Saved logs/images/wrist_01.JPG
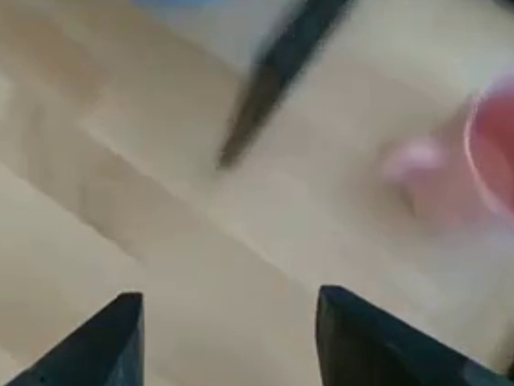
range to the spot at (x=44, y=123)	15 in
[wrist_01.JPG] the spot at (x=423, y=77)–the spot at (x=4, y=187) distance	11 in
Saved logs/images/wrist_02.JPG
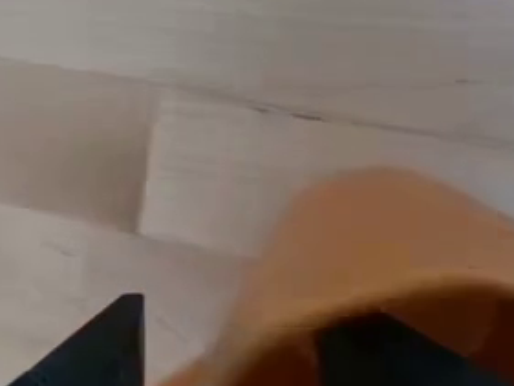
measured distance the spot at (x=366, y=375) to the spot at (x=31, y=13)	6 in
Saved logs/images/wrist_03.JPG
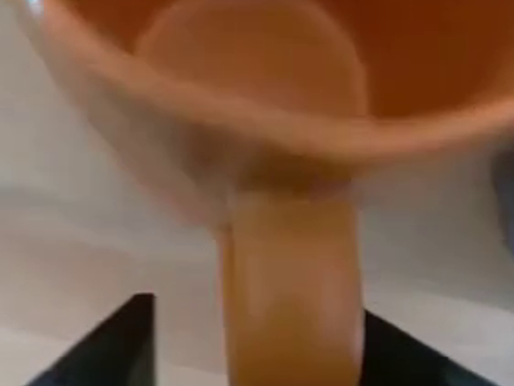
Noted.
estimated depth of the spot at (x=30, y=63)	6 in
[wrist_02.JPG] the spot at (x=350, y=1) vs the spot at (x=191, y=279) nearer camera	The spot at (x=350, y=1)
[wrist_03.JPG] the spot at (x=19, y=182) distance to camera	6 in
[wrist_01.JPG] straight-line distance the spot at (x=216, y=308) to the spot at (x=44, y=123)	6 in
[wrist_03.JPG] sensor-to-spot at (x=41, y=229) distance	11 in
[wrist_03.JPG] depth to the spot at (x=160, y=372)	11 in
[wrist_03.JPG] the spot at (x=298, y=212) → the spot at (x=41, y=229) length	10 in
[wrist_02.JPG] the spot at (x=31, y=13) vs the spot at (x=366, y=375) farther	The spot at (x=31, y=13)
